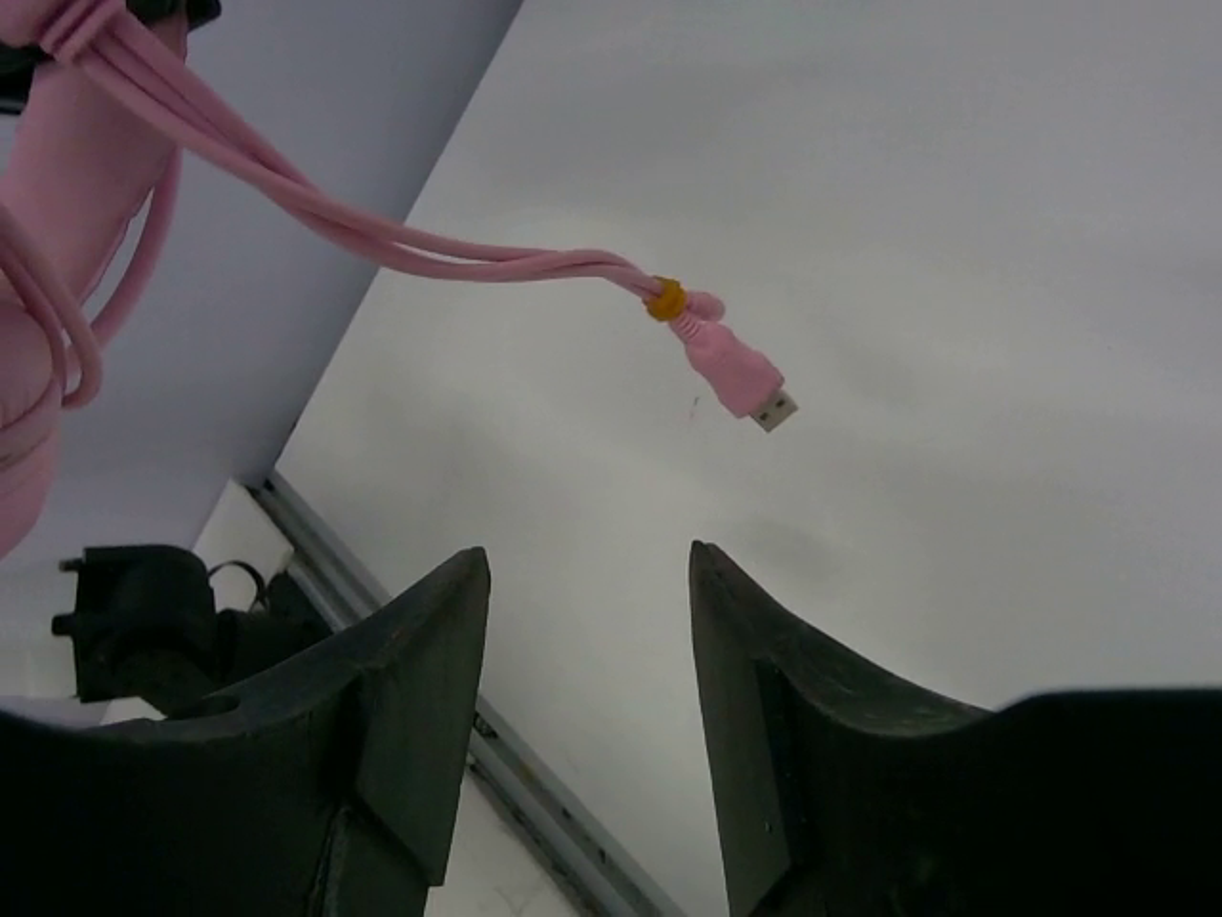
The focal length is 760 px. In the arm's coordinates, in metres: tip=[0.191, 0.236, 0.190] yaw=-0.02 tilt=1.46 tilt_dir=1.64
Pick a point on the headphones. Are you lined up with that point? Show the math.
Headphones: pixel (83, 48)
Where the gripper would land if lowered vertically: (917, 716)
Offset right in the image ~ -0.077 m
Offset up in the image ~ 0.127 m
Image right, in the arm's axes = (cos(yaw), sin(yaw)) = (cos(-0.02), sin(-0.02)) = (1.000, -0.020)
Image up, in the arm's axes = (-sin(yaw), cos(yaw)) = (0.020, 1.000)
Move = offset right * image right + offset up * image up = -0.077 * (1.000, -0.020) + 0.127 * (0.020, 1.000) = (-0.074, 0.129) m
Target = tip + move = (0.191, 0.236) + (-0.074, 0.129) = (0.117, 0.365) m
Length of the move = sqrt((-0.074)**2 + 0.129**2) = 0.149 m
Lined up (within 0.02 m)? 0.149 >= 0.02, so no
